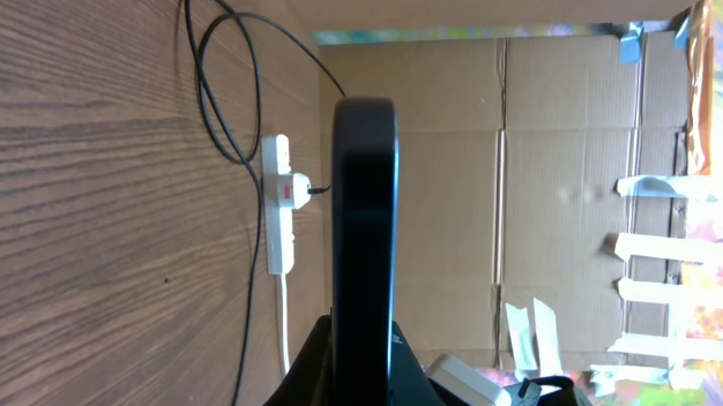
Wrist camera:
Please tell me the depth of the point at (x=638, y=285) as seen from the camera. Its depth is about 906 millimetres.
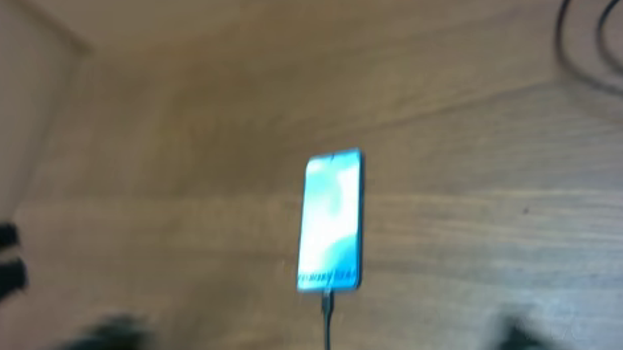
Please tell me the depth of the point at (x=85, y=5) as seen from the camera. Its depth is about 892 millimetres.
